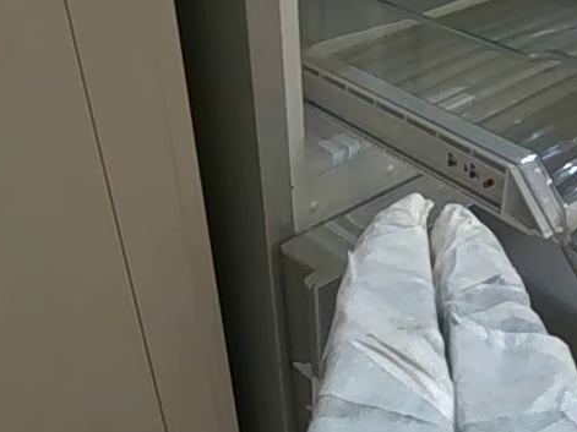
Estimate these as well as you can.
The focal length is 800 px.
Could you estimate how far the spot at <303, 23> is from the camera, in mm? Around 573 mm.
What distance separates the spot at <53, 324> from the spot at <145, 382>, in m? About 0.103 m.
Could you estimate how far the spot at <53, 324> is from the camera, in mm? Looks like 558 mm.
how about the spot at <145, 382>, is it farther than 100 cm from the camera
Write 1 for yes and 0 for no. 0
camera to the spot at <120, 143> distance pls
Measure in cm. Maybe 50.4 cm.
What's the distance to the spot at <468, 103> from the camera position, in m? Its depth is about 0.539 m.
